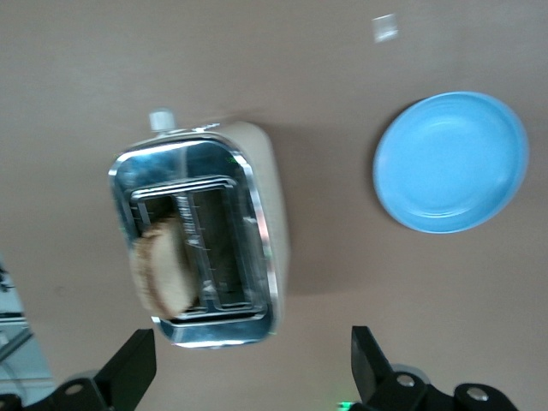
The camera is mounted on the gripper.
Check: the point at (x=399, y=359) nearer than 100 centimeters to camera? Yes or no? Yes
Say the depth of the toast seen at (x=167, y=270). 33.3 centimeters
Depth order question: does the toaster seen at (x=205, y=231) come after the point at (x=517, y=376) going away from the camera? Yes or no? No
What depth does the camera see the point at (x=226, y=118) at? 47.9 centimeters
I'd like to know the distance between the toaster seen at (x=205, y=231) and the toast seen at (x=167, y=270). 5.4 centimeters
